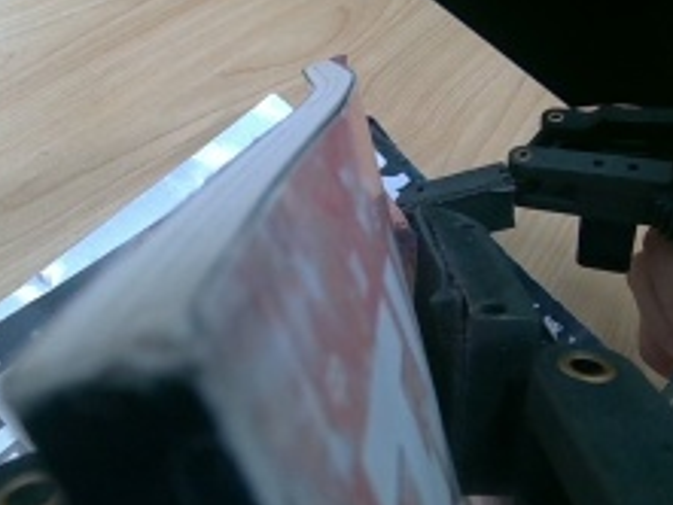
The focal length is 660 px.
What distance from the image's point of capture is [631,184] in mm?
201

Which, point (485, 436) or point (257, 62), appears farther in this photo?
point (257, 62)

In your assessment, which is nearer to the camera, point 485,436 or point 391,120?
point 485,436

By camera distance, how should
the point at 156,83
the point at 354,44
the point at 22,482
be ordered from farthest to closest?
the point at 354,44 > the point at 156,83 > the point at 22,482

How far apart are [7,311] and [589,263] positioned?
0.19 meters

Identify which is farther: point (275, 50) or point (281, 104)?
point (275, 50)

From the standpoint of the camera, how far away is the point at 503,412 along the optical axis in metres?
0.08

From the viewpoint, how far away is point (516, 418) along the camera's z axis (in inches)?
3.25

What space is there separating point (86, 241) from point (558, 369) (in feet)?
0.56

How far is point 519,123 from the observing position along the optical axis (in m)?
0.36

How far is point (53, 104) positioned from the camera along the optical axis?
251 millimetres

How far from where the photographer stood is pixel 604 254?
0.23 metres

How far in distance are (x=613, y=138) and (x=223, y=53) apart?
0.17 meters

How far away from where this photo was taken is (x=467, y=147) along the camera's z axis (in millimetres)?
331

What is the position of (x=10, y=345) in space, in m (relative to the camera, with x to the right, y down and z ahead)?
(-0.087, 0.025, 0.174)

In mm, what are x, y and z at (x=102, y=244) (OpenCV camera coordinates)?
(-75, -3, 208)

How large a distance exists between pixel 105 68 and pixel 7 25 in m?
0.04

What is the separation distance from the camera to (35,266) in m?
0.21

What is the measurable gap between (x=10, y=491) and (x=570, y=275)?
285mm

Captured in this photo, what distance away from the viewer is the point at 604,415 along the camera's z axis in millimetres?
65

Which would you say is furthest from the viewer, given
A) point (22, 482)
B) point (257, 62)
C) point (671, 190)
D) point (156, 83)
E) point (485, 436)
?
point (257, 62)

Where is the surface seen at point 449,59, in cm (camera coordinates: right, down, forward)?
(6.2, -10.8, 36.5)

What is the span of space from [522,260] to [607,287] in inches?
1.87
